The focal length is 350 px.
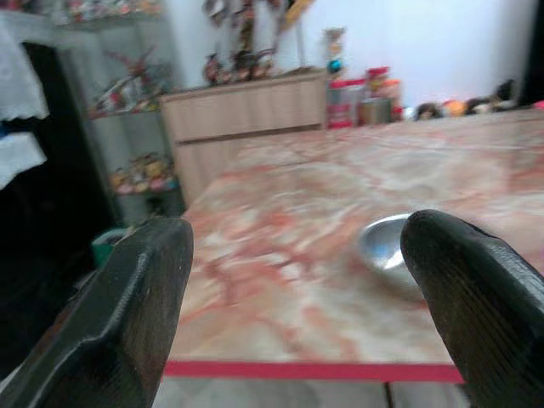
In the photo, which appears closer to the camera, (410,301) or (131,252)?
(131,252)

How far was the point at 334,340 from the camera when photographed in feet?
0.875

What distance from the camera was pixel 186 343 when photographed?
0.286 metres

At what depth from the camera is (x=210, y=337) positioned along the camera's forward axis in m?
0.290

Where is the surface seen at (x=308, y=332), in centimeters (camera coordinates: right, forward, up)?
(2.8, 27.8, -10.2)

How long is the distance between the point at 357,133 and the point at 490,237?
2.954ft

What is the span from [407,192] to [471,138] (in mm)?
389

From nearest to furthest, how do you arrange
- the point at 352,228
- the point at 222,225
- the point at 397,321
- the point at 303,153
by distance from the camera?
the point at 397,321, the point at 352,228, the point at 222,225, the point at 303,153

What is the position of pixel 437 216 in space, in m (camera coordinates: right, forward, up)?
(0.043, 0.091, -0.003)

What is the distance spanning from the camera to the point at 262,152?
88.5 centimetres

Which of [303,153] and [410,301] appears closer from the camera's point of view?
[410,301]

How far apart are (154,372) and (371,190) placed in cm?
50.7

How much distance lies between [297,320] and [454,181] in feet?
1.232

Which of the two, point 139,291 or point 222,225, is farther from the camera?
point 222,225

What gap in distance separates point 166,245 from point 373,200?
46.2 centimetres

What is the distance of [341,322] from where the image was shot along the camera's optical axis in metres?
0.283

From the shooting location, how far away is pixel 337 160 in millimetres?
752

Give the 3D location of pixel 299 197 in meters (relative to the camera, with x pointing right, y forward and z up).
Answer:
(0.041, 0.560, 0.011)

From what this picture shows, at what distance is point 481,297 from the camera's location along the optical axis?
6.8 centimetres

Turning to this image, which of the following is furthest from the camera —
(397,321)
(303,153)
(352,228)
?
(303,153)

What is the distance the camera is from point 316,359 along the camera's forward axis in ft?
0.829

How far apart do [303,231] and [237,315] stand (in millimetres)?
165

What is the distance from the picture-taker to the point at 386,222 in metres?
0.354
